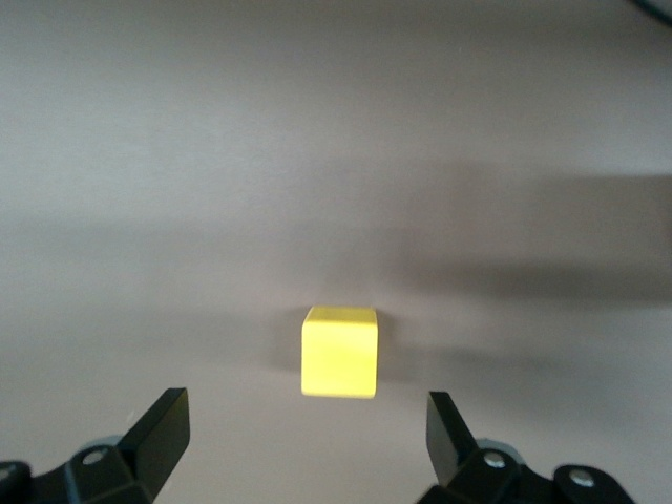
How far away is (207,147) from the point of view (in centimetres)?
30.8

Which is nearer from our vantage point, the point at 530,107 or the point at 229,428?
the point at 530,107

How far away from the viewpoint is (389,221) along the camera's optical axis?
30.7 cm

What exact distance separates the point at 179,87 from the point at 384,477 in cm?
34.6

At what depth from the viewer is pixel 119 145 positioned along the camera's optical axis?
31.2 cm

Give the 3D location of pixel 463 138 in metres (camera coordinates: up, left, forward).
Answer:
(0.085, -0.092, 0.297)

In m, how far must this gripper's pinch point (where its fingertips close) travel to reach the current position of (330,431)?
0.182

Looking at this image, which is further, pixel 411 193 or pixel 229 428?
pixel 229 428

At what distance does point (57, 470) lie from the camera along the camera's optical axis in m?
0.105

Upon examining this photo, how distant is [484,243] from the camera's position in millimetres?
304

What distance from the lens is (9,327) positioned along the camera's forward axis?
33.2 cm

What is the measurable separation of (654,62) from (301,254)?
0.287 m

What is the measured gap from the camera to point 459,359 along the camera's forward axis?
31.4 centimetres

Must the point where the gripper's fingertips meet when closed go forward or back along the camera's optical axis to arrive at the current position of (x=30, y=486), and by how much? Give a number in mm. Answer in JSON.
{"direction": "back", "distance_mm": 62}

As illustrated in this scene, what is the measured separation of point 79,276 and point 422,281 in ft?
0.897

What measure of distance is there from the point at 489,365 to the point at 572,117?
0.194m

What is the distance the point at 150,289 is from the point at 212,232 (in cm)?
6.9

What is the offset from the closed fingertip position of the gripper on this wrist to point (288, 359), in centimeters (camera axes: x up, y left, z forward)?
(-2.4, 2.9, 15.8)

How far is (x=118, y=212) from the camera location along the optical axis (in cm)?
31.8

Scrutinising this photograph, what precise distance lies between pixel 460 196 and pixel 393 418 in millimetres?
181

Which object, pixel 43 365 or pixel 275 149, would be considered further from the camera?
pixel 43 365

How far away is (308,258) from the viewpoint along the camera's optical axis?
31.3 cm

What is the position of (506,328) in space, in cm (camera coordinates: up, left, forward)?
(-5.7, -12.8, 31.0)

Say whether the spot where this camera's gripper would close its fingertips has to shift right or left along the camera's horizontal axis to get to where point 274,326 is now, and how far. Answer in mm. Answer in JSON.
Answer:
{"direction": "left", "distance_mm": 40}

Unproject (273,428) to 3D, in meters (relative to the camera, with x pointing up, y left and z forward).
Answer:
(-0.142, 0.053, 0.328)
